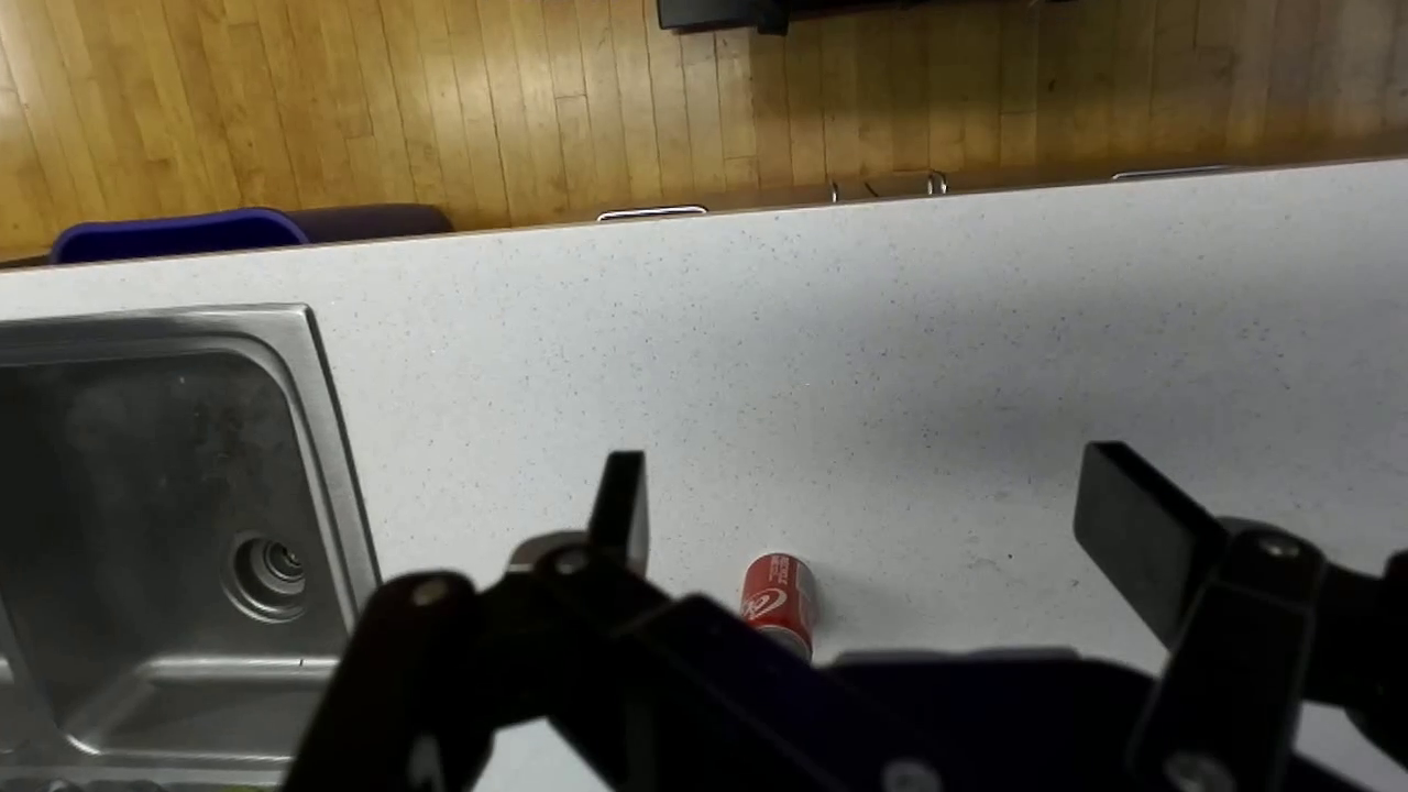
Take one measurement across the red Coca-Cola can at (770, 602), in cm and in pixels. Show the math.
True span ≈ 5.7 cm
Opposite edges: (742, 599), (815, 609)
Apparent span = sqrt((815 - 742)^2 + (609 - 599)^2) = 74 px
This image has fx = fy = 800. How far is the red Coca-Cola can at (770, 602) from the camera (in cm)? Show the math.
Distance = focal length * true span / apparent span = 800 * 5.7 / 74 = 61.6 cm
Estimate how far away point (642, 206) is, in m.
1.47
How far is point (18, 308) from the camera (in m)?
0.69
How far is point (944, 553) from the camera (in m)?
0.65
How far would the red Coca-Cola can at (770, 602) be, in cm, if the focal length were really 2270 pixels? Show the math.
Distance = focal length * true span / apparent span = 2270 * 5.7 / 74 = 174.9 cm
